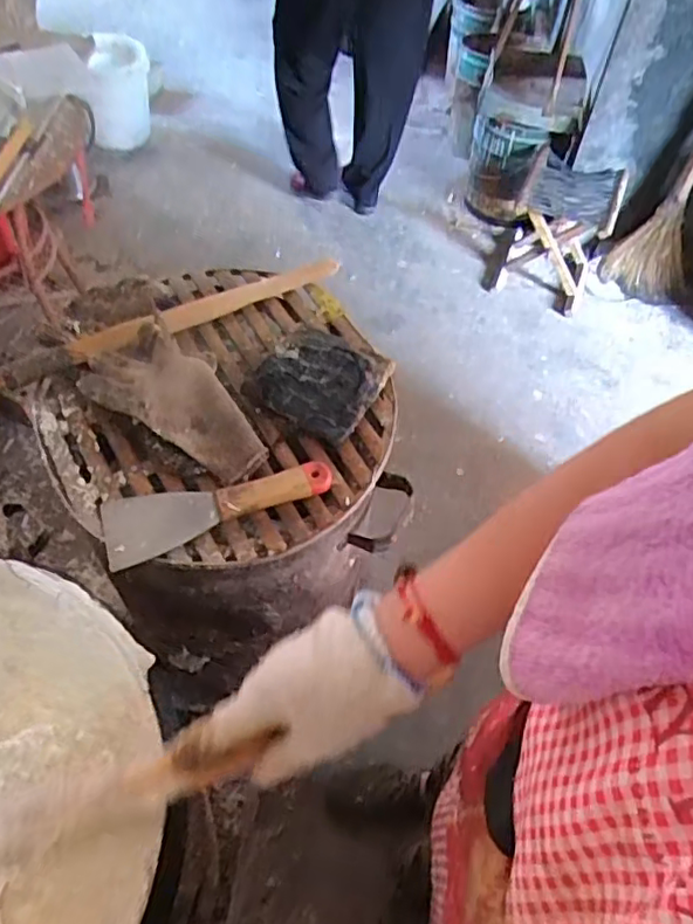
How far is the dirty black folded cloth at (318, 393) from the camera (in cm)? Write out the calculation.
Edges: (264, 356), (362, 418)
Physical size ≈ 12.6 cm
Apparent size = √((362 - 264)² + (418 - 356)²) = 116 px
Focal length ≈ 680 px
Distance = focal length × physical size / apparent size = 680 × 12.6 / 116 = 73.9 cm
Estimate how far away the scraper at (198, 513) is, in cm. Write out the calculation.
Edges: (101, 528), (332, 486)
Physical size ≈ 22.7 cm
Apparent size = √((332 - 101)² + (528 - 486)²) = 235 px
Distance = focal length × physical size / apparent size = 680 × 22.7 / 235 = 65.7 cm
